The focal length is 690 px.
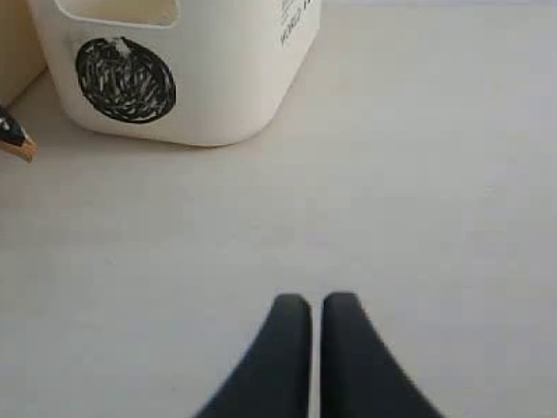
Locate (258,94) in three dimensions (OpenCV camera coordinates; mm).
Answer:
(-13, -76, 456)

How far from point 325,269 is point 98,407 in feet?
0.432

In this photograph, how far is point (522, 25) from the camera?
0.604m

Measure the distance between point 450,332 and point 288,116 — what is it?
0.218 meters

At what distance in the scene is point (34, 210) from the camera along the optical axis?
16.87 inches

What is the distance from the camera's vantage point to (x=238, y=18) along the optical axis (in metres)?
0.405

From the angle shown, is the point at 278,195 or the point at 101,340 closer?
the point at 101,340

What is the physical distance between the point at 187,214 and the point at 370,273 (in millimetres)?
118

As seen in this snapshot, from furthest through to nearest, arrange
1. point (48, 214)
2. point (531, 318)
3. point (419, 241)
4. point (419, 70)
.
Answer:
point (419, 70)
point (48, 214)
point (419, 241)
point (531, 318)

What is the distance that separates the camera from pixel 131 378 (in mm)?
331

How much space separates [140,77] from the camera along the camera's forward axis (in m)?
0.435

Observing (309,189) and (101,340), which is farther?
(309,189)

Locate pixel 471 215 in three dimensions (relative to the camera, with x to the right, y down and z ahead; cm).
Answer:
(11.5, 0.4, 40.6)

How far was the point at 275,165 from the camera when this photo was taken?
45.4 cm

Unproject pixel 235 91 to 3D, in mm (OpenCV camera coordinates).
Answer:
(-28, -75, 440)

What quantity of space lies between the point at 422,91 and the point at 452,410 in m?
0.280

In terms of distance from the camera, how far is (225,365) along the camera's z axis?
0.333 m

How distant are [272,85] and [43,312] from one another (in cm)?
20.6

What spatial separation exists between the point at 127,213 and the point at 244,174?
7.7cm

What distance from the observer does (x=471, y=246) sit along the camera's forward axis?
1.268 ft

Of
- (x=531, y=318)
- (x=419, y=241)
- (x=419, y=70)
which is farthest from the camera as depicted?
(x=419, y=70)

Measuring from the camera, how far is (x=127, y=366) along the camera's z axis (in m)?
0.336

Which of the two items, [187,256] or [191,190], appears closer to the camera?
[187,256]
